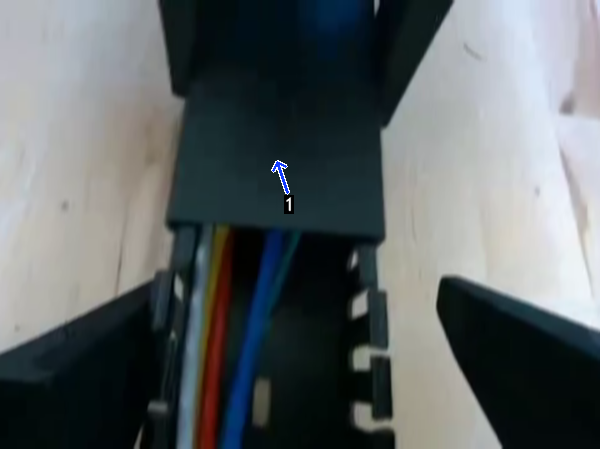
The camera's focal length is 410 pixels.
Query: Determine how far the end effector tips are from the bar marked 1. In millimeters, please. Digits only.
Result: 37
